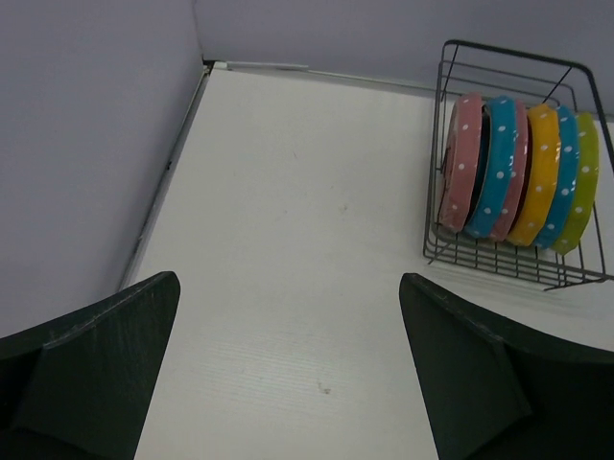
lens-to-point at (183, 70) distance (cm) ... 69.2
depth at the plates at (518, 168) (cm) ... 43.2
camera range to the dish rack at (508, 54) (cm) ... 65.3
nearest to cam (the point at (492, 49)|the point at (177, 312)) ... point at (177, 312)
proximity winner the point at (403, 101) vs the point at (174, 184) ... point at (174, 184)
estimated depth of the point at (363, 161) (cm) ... 64.7
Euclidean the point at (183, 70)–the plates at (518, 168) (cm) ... 58.6
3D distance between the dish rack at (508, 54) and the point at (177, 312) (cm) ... 69.8
